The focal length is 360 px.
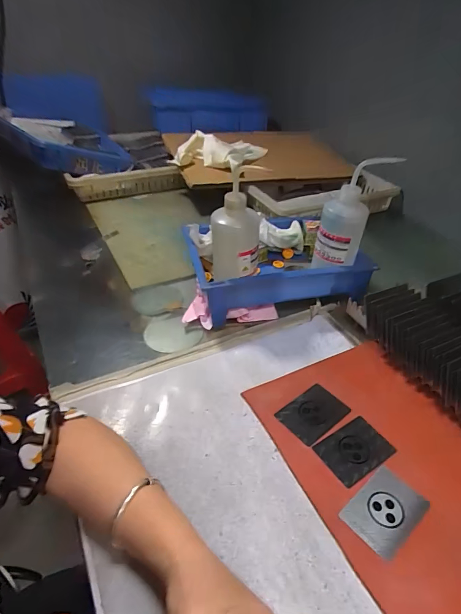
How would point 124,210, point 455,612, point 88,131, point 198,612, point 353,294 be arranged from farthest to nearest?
1. point 88,131
2. point 124,210
3. point 353,294
4. point 455,612
5. point 198,612

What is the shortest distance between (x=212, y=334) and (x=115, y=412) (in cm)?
20.3

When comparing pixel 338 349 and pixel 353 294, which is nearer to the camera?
pixel 338 349

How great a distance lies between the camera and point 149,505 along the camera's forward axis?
28.8cm

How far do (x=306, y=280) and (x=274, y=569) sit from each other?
0.419 metres

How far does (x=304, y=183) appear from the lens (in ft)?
3.522

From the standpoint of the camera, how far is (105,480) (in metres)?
0.309

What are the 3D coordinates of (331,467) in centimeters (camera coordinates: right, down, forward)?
(11.9, 18.8, 39.2)

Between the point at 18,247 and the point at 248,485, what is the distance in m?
1.545

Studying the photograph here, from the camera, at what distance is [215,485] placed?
0.384 m

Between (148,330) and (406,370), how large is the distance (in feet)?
1.380

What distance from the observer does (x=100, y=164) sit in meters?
1.057

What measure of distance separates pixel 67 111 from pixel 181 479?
5.057 feet

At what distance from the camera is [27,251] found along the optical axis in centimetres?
158.6

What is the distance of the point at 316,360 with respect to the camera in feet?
1.785

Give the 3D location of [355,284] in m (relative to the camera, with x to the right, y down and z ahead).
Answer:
(0.221, -0.036, 0.623)

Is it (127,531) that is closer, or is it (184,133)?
(127,531)

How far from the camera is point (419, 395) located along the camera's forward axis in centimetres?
48.2

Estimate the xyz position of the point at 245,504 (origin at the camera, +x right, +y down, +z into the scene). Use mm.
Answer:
(17, 214, 368)

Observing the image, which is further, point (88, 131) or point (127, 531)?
point (88, 131)

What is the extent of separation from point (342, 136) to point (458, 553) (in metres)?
1.369

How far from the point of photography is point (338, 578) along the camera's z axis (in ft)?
1.013

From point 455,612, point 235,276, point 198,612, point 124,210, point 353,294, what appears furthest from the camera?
point 124,210
